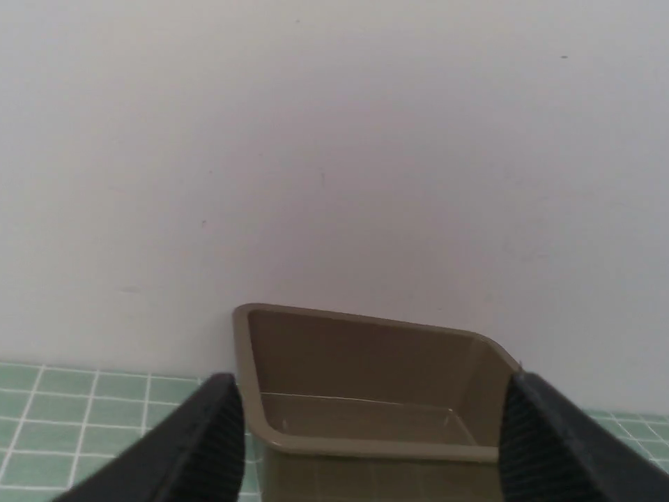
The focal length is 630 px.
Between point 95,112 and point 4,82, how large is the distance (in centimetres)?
6.9

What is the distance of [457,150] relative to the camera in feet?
2.038

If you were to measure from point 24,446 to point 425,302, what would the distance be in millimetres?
398

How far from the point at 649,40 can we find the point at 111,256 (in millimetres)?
560

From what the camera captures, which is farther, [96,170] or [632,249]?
[632,249]

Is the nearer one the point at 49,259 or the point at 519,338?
the point at 49,259

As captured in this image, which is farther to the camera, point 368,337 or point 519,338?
point 519,338

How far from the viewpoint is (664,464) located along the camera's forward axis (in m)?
0.742

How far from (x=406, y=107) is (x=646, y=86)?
0.257 meters

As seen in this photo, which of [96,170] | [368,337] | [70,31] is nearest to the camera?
[70,31]

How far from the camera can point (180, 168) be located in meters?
0.572

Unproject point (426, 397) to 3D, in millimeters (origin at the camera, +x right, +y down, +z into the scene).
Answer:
(103, 165, 699)

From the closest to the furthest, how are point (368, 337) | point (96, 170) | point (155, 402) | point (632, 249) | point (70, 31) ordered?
point (70, 31) → point (96, 170) → point (155, 402) → point (368, 337) → point (632, 249)

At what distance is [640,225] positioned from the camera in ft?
2.313

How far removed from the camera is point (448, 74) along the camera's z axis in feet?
1.934

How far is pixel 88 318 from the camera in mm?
606

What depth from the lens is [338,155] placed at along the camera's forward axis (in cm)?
59.9

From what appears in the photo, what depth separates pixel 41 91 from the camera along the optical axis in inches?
20.69

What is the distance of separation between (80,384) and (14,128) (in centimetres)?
23.2

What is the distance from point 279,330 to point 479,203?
244 mm

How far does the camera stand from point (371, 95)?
1.911 feet

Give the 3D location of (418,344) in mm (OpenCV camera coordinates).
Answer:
(91, 102, 678)

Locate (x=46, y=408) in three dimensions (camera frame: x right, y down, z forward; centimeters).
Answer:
(-24.5, 13.4, 54.7)
